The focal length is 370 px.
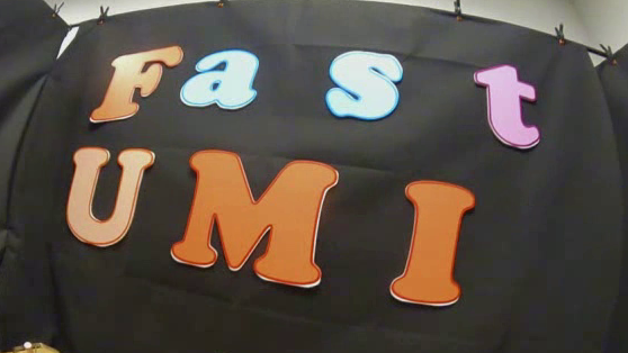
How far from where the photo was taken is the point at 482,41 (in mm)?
844

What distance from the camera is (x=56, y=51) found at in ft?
3.151

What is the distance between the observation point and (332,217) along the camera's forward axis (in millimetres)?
732

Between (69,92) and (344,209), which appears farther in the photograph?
(69,92)

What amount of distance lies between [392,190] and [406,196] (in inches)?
1.31

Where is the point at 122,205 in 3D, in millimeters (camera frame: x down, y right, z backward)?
(68, -464, -785)

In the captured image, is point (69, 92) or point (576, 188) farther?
point (69, 92)

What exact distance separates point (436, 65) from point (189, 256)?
77.1 centimetres

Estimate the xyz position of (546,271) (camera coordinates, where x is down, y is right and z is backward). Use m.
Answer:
(0.214, 0.523, -0.652)

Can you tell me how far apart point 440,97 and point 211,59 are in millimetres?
580

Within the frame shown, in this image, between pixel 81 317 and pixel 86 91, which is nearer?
pixel 81 317

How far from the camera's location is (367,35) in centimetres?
86.8

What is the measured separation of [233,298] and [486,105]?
2.510ft

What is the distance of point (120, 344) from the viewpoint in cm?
71.3

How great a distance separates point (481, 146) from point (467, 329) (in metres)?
0.450

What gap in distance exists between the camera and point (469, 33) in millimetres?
859

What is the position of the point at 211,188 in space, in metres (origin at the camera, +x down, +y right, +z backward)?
(0.027, -0.224, -0.767)

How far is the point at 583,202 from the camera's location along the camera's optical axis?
2.222ft

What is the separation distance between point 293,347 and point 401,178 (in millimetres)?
468

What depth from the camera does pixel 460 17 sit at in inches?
34.93

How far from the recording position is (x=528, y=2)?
131.5cm
